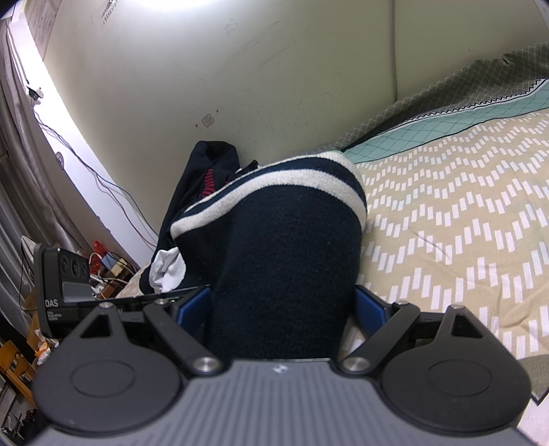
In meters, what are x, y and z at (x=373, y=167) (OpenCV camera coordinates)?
(0.119, -0.083, 0.310)

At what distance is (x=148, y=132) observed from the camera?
2.047ft

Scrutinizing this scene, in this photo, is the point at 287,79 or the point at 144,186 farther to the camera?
the point at 144,186

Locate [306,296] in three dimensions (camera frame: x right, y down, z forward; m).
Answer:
(0.012, 0.030, 0.116)

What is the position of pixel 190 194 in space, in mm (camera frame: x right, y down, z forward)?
(-168, -68, 450)

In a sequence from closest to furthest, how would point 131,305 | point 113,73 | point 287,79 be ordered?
point 131,305 → point 287,79 → point 113,73

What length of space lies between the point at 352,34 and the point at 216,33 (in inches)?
10.87

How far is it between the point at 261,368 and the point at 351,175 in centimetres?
13.8

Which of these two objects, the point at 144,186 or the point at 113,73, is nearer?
the point at 113,73

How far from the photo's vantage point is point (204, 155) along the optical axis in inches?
19.01

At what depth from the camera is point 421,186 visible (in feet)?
0.701

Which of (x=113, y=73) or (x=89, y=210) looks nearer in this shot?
(x=113, y=73)

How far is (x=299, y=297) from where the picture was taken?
0.379 feet

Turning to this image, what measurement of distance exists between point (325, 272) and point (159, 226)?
886mm

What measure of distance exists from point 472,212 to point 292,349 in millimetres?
154

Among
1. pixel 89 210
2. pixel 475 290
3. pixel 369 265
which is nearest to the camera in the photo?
pixel 475 290

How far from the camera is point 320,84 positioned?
417 millimetres

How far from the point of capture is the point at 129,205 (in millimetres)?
842

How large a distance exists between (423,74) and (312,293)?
43.1 centimetres

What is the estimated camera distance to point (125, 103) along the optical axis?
58.2 centimetres

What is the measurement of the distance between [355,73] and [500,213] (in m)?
0.369

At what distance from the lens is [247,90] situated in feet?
1.548

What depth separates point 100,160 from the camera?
2.566 feet
